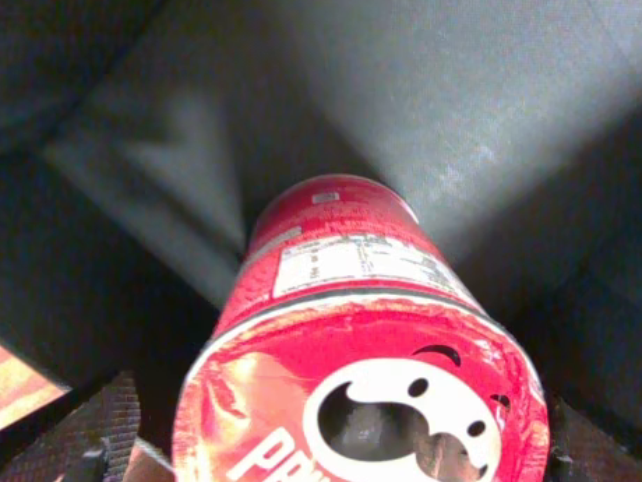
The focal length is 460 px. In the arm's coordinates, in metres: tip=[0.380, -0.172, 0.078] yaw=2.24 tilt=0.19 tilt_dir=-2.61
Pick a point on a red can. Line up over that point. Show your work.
Red can: at (362, 384)
Spot straight below the gripper: (322, 396)
Offset right in the image ≈ 0.006 m
Offset up in the image ≈ 0.017 m
Image right, in the arm's axes = (cos(yaw), sin(yaw)) = (cos(2.24), sin(2.24)) = (-0.620, 0.784)
Image up, in the arm's axes = (-sin(yaw), cos(yaw)) = (-0.784, -0.620)
Move = offset right × image right + offset up × image up = 0.006 × (-0.620, 0.784) + 0.017 × (-0.784, -0.620) = (-0.017, -0.006) m
Goal = tip + move = (0.380, -0.172) + (-0.017, -0.006) = (0.363, -0.178) m
Length of the move = √((-0.017)² + (-0.006)²) = 0.018 m
Lined up before the move (within 0.02 m)? 0.018 < 0.02, so yes
